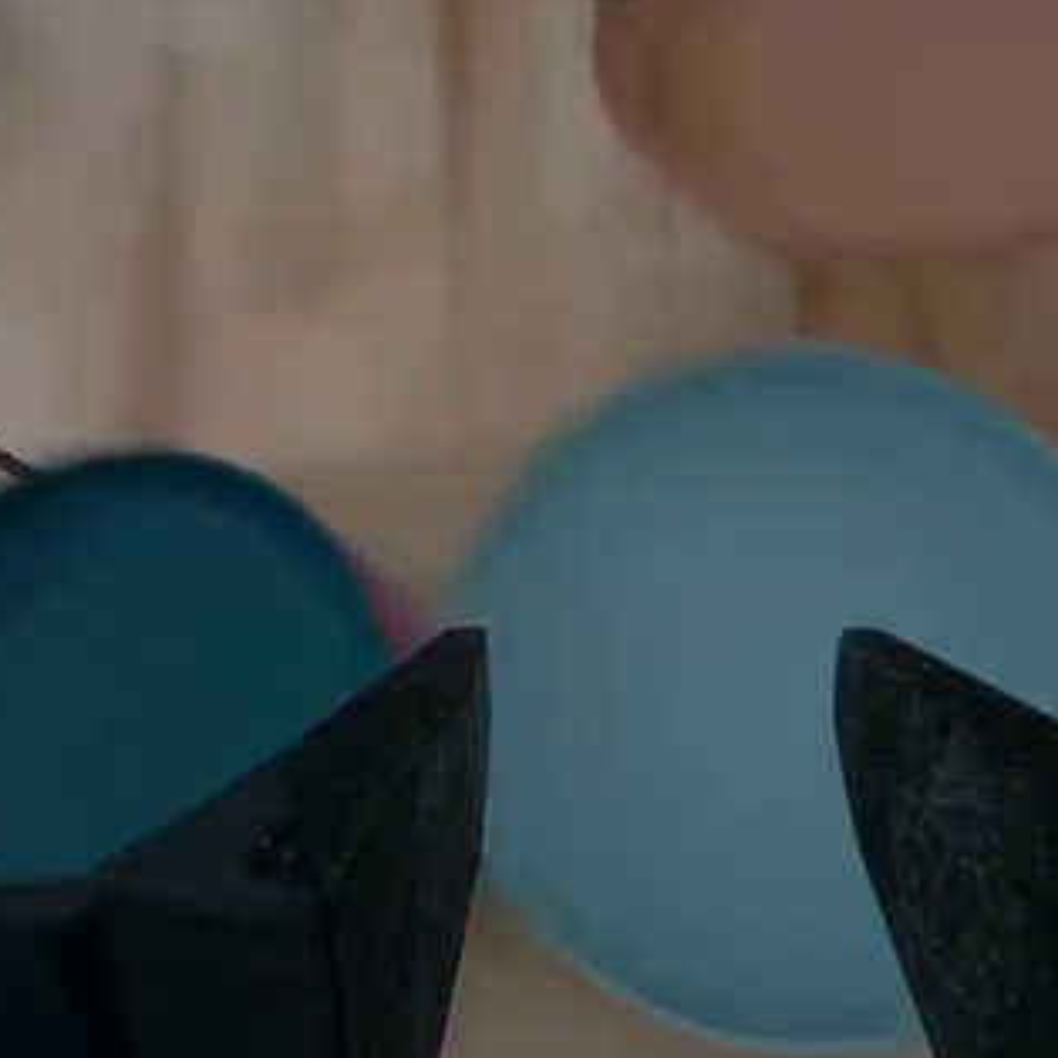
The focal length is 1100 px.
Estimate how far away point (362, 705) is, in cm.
8.6
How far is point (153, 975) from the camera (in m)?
0.038
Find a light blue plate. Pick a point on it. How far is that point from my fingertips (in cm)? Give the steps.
Where the fingertips would meet: at (681, 689), depth ≈ 11.0 cm
Light blue plate: at (806, 658), depth ≈ 31.5 cm
Ahead = object depth - fingertip depth = 31.5 - 11.0 = 20.5 cm
Right of the fingertips ≈ 5.5 cm
Down from the fingertips ≈ 2.7 cm
Total distance = sqrt(ahead^2 + right^2 + down^2) = sqrt(20.5^2 + 5.5^2 + 2.7^2) = 21.4 cm
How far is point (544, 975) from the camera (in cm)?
29.5
